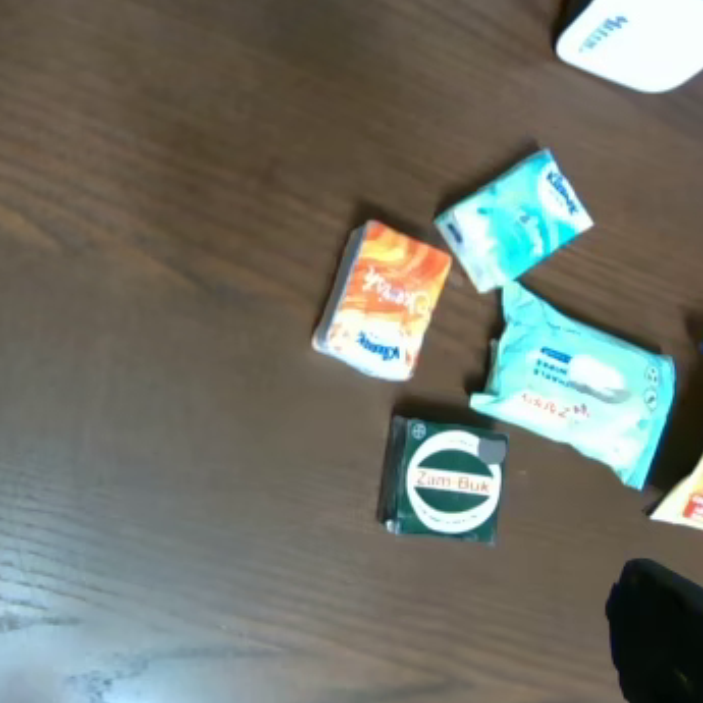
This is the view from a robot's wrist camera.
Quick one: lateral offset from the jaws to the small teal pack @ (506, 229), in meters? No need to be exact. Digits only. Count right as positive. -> 0.12
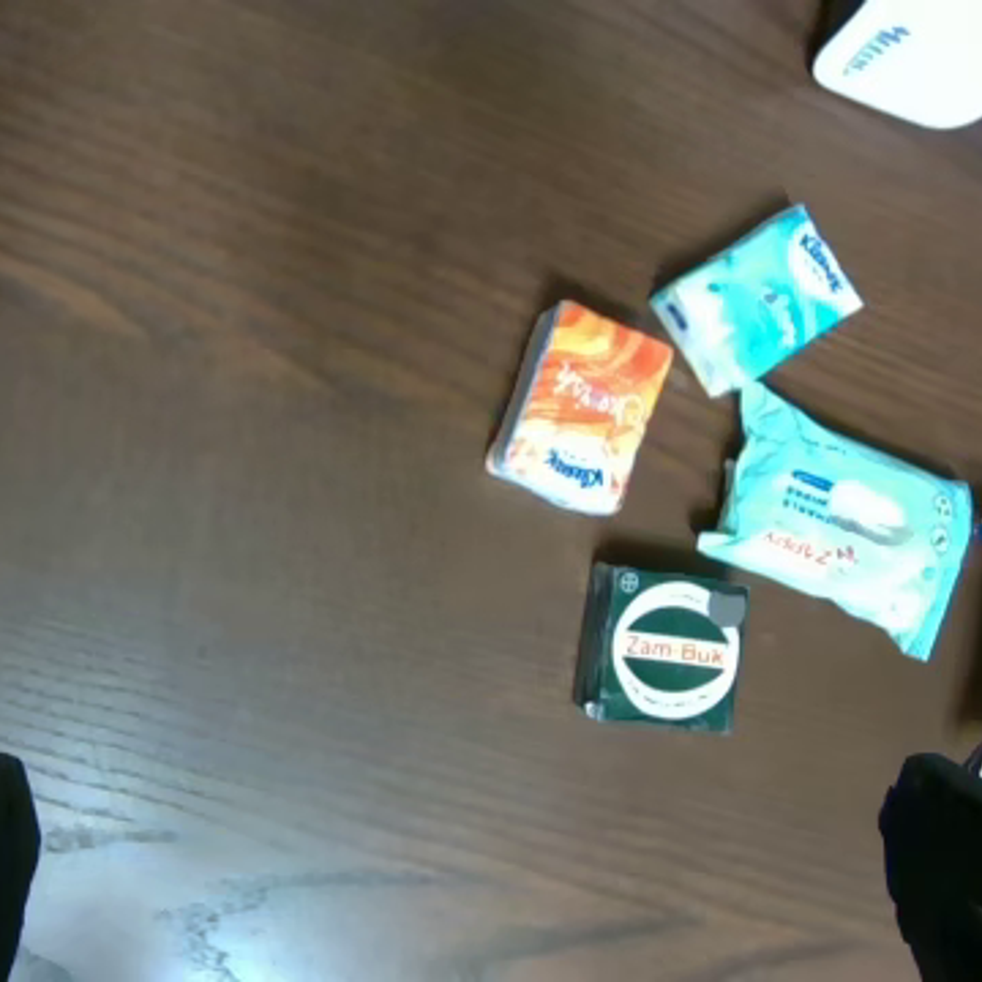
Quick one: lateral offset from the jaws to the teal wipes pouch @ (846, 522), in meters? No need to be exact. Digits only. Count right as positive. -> 0.17
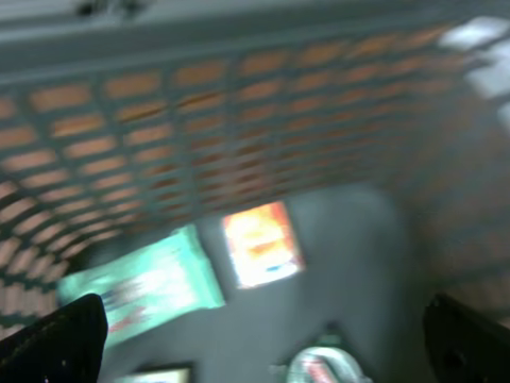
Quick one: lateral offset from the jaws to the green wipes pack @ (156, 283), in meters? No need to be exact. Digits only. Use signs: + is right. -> -0.10
